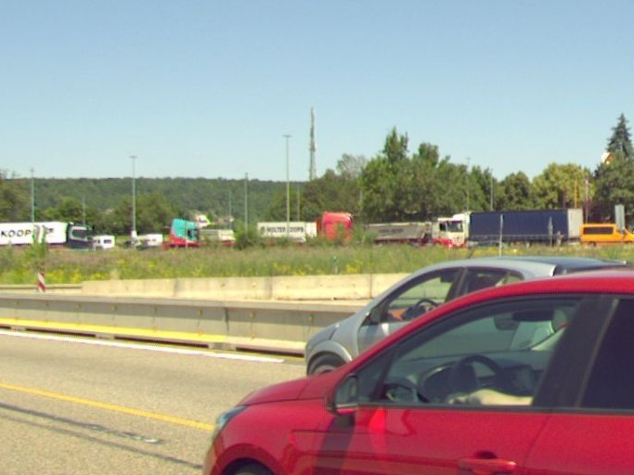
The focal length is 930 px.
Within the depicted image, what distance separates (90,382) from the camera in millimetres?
12351

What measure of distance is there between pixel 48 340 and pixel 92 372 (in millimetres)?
6447

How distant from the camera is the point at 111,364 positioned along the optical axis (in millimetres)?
14432

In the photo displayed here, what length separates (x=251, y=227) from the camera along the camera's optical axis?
8048 centimetres

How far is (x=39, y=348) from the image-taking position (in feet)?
58.8

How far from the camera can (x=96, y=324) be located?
1910 cm

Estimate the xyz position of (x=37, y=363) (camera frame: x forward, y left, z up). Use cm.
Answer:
(1535, 413, -189)

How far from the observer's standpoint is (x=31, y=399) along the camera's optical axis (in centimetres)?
1104

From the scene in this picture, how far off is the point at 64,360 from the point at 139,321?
2.23m

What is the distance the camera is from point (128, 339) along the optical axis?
17.8 metres

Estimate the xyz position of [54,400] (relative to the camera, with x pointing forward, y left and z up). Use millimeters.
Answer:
(10985, 2788, -1754)

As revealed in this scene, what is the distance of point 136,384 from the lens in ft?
38.7

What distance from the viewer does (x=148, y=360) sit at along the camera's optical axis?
48.6 feet

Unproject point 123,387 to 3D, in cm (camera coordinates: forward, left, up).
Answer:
(1166, 219, -173)
